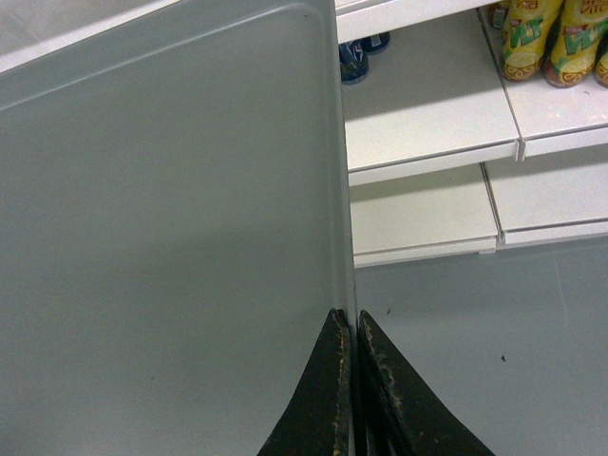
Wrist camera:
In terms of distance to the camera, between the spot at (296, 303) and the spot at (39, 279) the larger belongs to the spot at (39, 279).
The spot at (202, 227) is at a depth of 13.7 cm.
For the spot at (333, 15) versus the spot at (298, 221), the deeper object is the spot at (333, 15).
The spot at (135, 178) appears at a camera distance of 16.1 cm.
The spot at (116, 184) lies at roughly 16.3 cm from the camera.
